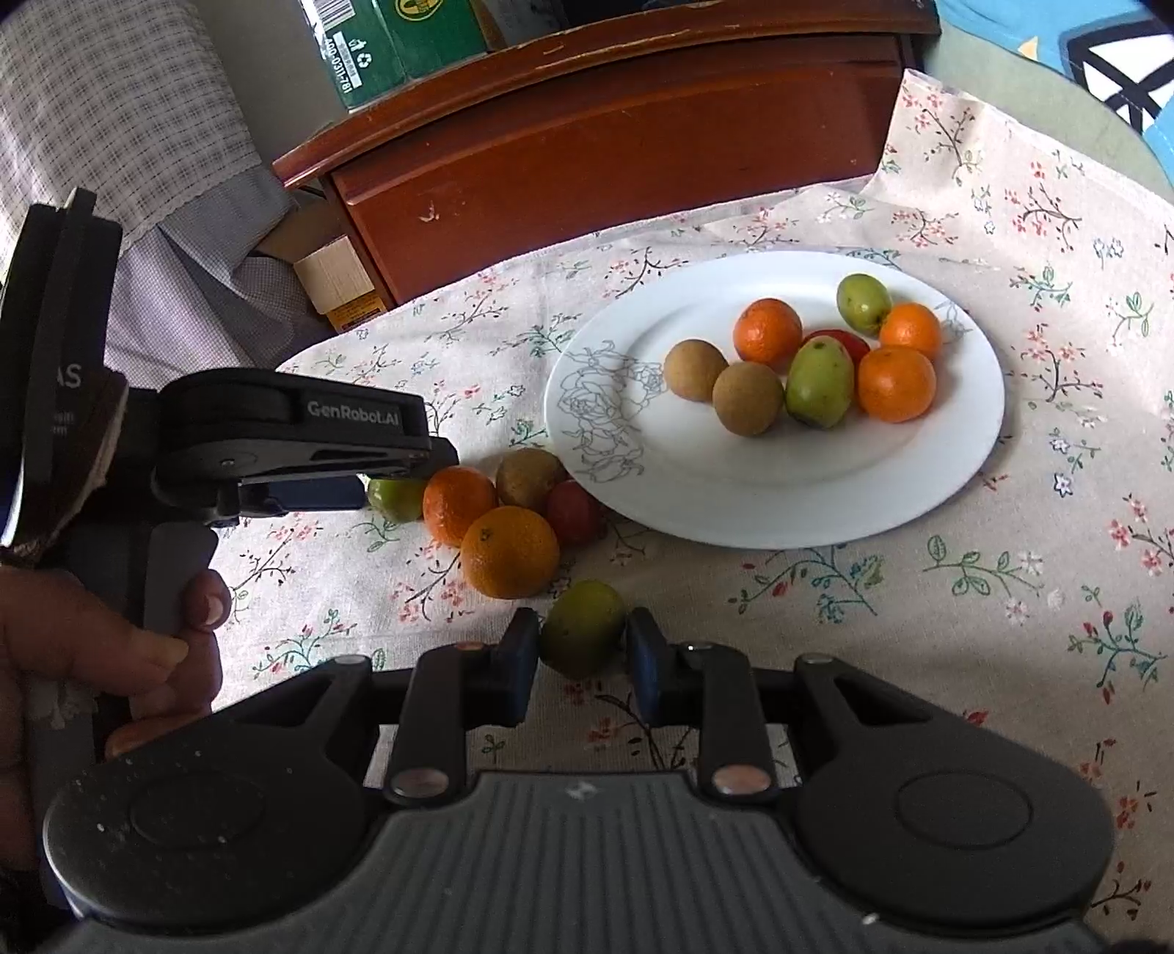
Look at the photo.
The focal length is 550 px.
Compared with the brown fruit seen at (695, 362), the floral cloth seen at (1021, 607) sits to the right in the photo.
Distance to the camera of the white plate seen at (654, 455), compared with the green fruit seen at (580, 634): farther.
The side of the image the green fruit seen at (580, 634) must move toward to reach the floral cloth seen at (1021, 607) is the right.
